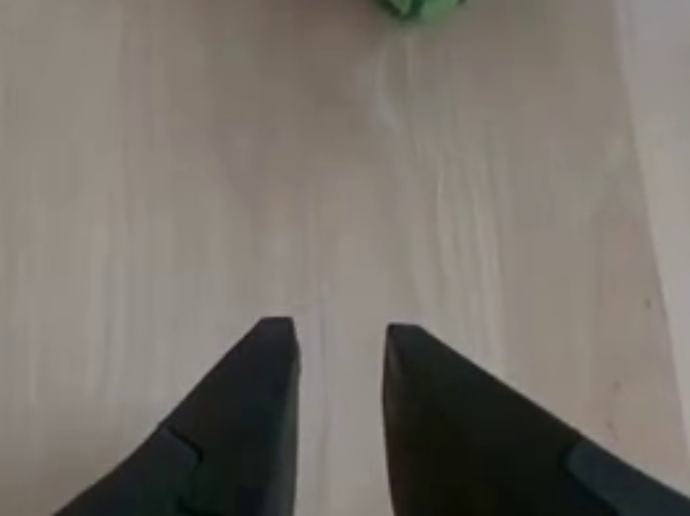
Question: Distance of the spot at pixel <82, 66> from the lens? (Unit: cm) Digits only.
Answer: 17.8

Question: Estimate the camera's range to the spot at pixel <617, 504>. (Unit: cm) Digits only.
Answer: 6.6

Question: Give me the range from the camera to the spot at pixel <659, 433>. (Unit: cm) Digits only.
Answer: 21.3

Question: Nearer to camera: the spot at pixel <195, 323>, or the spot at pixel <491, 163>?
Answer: spot at pixel <195, 323>

